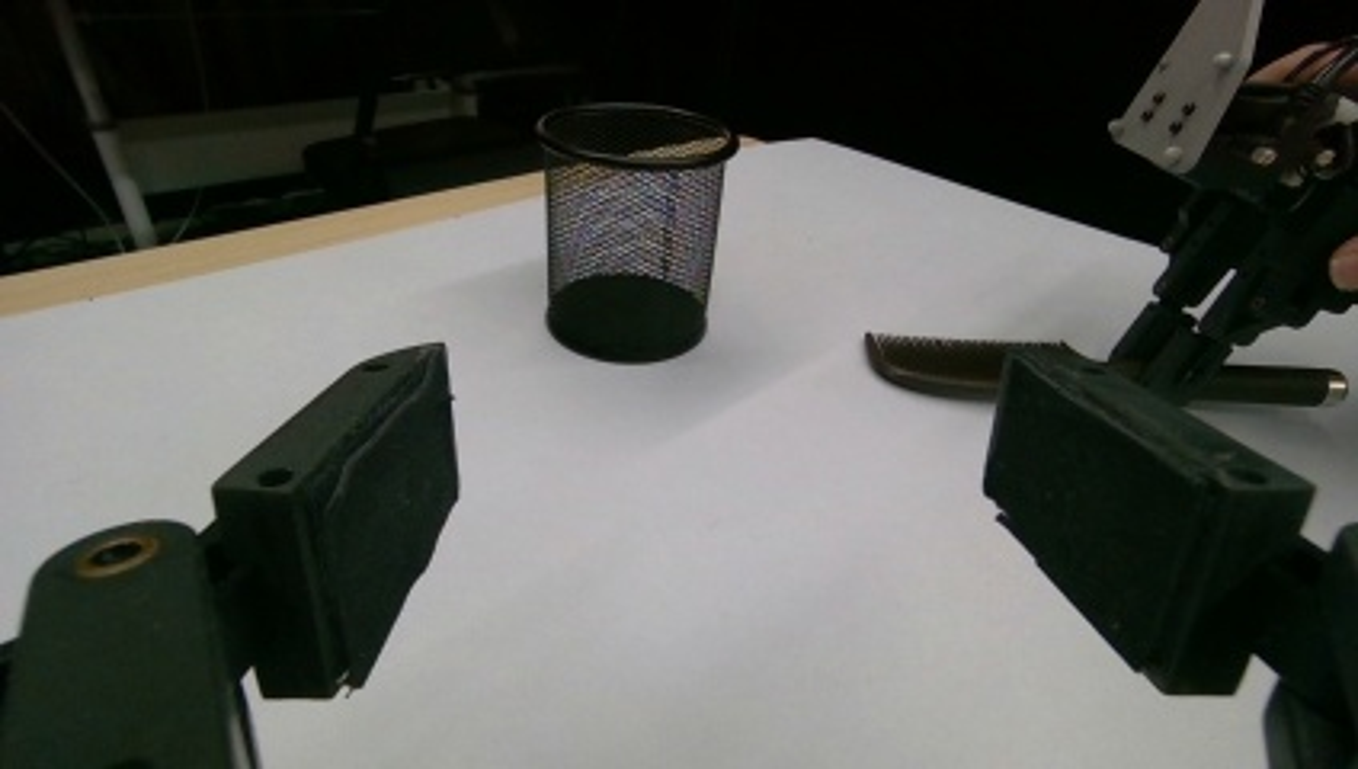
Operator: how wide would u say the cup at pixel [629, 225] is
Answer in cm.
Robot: 7.5
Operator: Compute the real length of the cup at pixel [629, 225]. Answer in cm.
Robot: 12.7
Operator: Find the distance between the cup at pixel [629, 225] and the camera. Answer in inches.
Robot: 11.6
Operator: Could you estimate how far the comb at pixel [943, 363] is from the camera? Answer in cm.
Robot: 33.7
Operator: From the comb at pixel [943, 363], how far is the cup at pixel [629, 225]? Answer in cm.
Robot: 16.5
